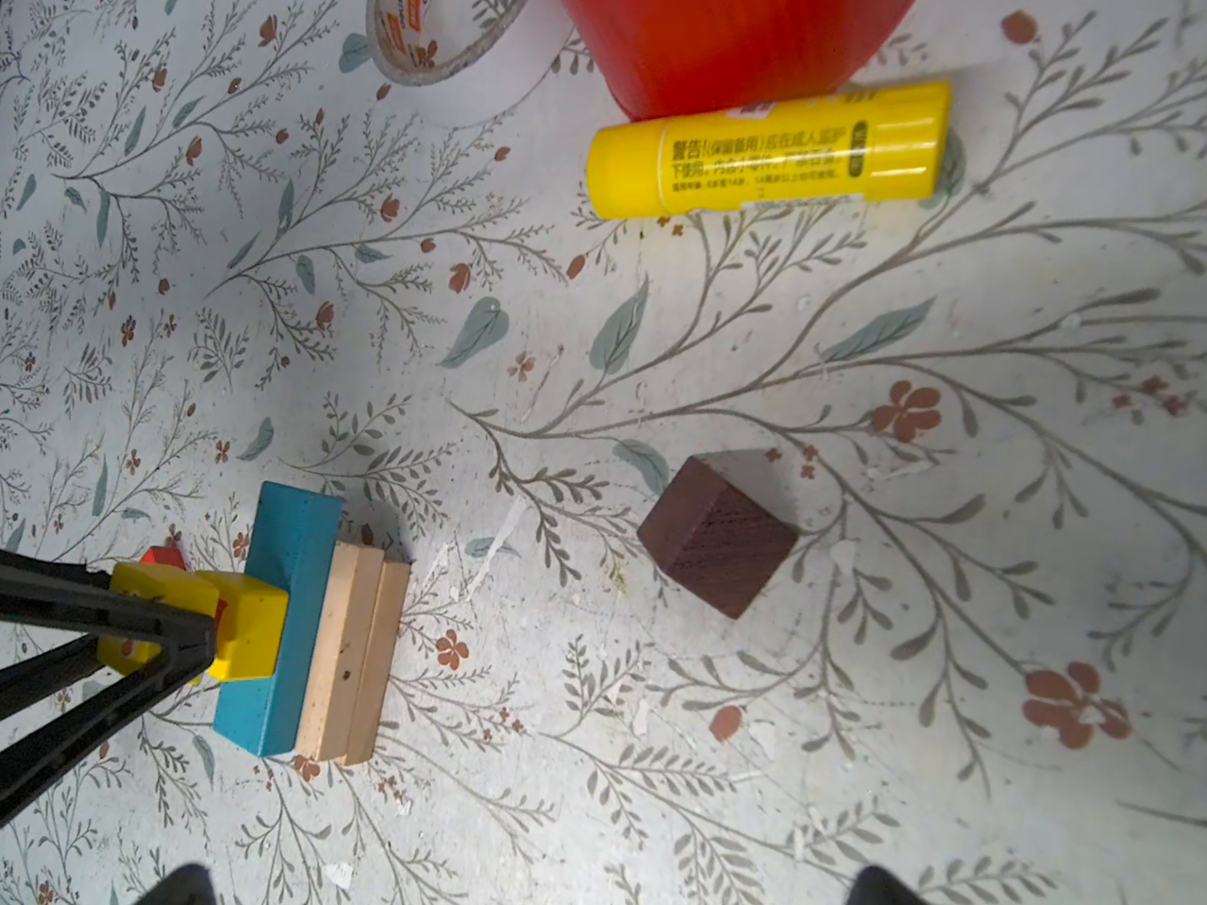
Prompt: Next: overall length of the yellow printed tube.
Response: 9.6 cm

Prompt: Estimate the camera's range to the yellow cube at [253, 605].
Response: 20.8 cm

